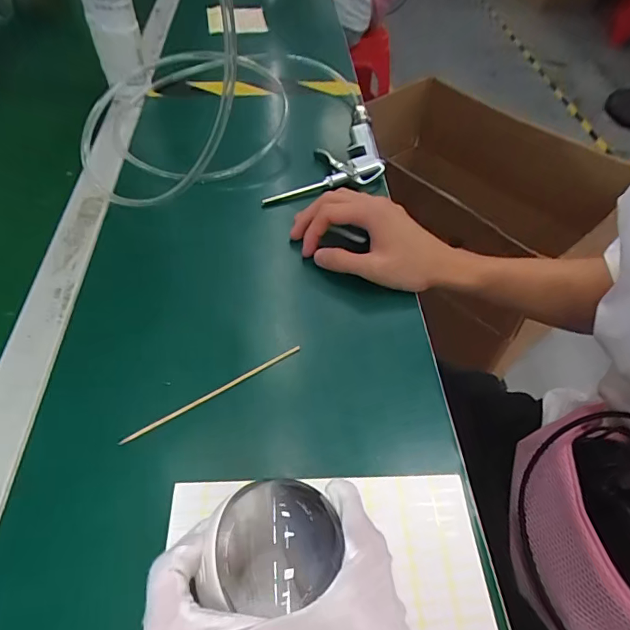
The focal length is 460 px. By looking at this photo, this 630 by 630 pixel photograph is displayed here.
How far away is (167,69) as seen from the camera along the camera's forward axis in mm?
637

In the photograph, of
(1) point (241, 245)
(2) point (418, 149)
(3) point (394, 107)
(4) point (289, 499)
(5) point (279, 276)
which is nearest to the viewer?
(4) point (289, 499)

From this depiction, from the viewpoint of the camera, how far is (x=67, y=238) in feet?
1.495

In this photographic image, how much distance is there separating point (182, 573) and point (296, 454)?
0.649 metres

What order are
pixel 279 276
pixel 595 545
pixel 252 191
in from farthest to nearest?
pixel 279 276 > pixel 252 191 > pixel 595 545

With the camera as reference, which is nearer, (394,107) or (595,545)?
(595,545)

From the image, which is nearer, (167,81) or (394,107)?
(167,81)

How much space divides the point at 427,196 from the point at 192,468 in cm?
75.3

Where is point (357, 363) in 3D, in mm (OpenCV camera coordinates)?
(77, 87, 822)

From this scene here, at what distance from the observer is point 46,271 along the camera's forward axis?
427mm

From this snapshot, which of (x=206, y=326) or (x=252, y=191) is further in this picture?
(x=206, y=326)

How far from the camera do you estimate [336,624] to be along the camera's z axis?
0.198 m

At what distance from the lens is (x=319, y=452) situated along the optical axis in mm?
845

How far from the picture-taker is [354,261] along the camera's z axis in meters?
0.417

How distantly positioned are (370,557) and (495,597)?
4.31 inches

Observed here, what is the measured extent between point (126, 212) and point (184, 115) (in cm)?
31.7

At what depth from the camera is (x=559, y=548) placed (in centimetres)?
40.2

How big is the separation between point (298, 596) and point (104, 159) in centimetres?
55.8

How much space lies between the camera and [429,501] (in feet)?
1.000

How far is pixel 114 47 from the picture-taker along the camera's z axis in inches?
24.33

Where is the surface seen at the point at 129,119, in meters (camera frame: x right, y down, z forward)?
(-0.251, -0.265, 0.620)

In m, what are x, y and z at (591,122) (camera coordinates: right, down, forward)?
(1.320, -0.916, 2.187)

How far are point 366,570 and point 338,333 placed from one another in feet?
1.884
